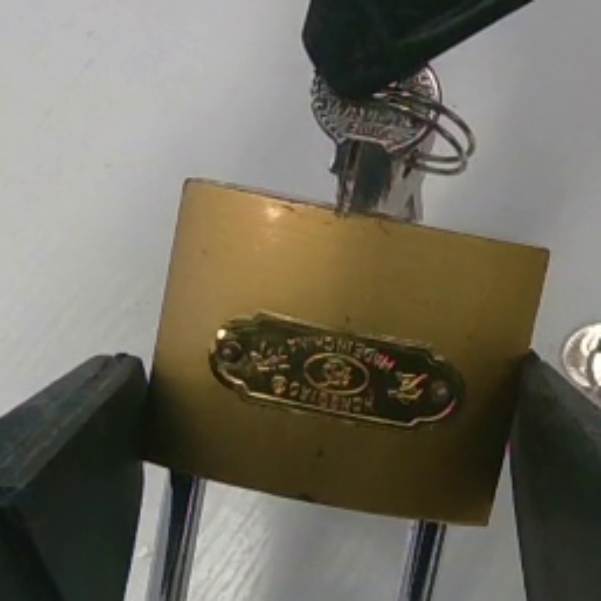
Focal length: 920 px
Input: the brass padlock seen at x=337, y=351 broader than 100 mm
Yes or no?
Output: no
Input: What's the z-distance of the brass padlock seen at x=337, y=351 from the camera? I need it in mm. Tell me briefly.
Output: In this image, the depth of the brass padlock seen at x=337, y=351 is roughly 135 mm.
